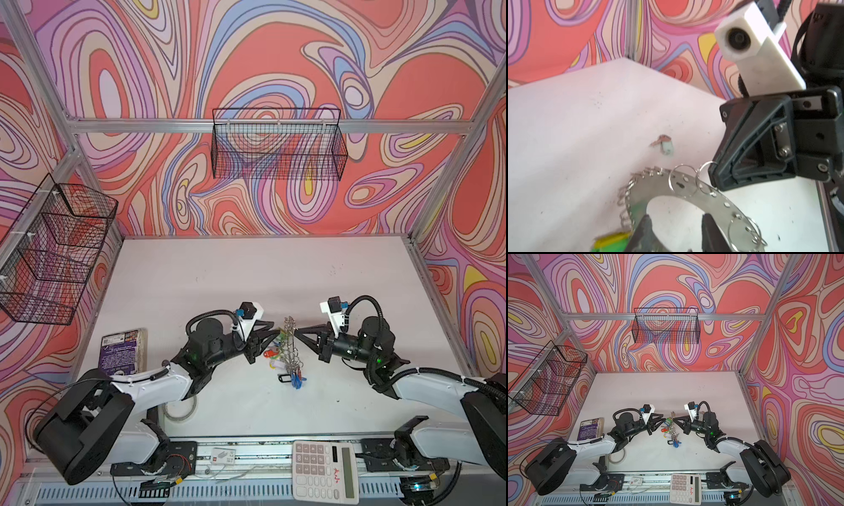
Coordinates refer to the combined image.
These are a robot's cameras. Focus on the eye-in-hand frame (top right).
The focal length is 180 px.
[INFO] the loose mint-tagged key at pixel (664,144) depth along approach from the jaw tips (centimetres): 26.5
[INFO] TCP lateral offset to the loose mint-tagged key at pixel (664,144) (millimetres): 25 left
